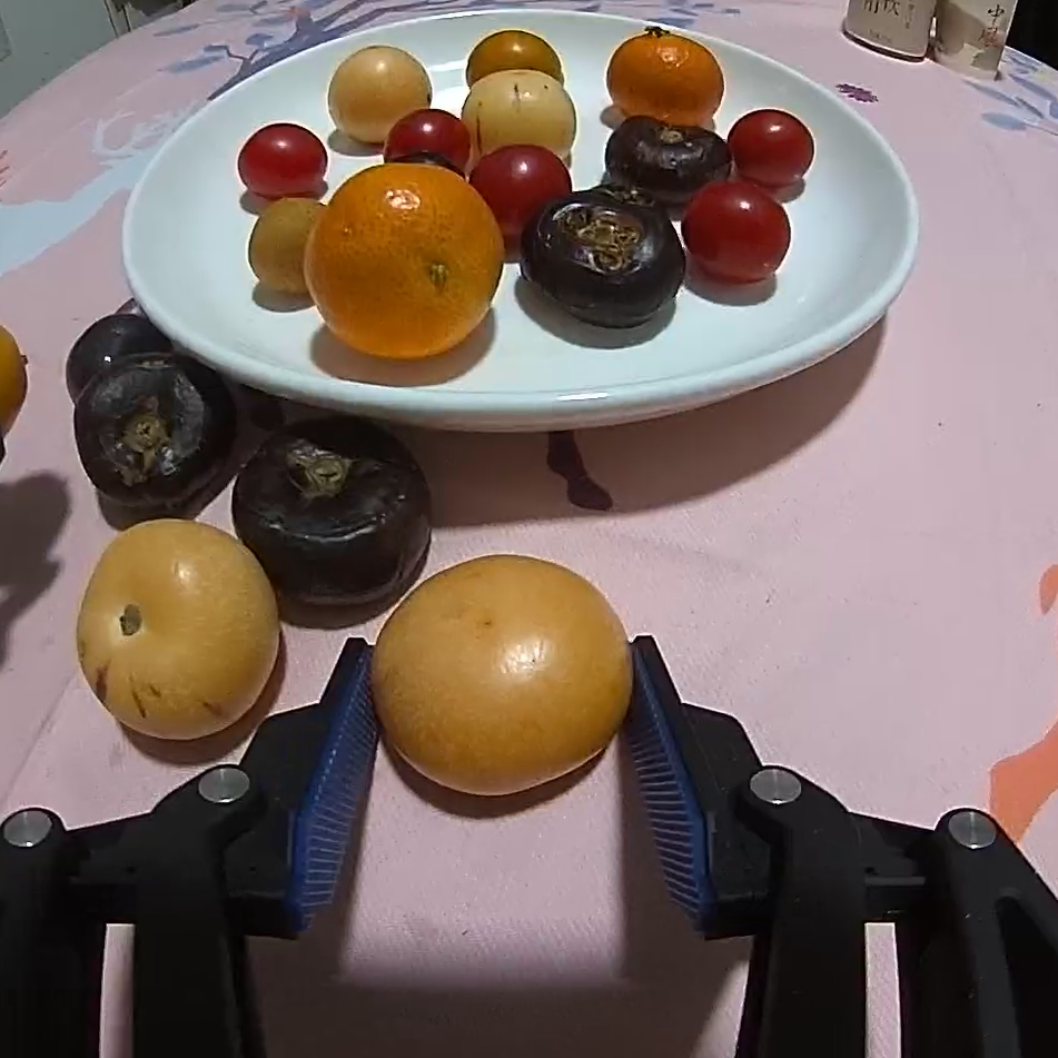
1. To pass between the paper cup and the pale yellow fruit @ 179,628 without going around either, which side of the pale yellow fruit @ 179,628 should the fingers skim past, left or right?
a) right b) left
a)
2. If the paper cup started tipping sideways toward the yellow-orange fruit @ 504,674, which side of the paper cup, right or left as the camera sees it, would need a brace?
a) left b) right
a)
3. If the yellow-orange fruit @ 504,674 were slid straight toward the pale yellow fruit @ 179,628, would it move left or right across the image?
a) left b) right
a)
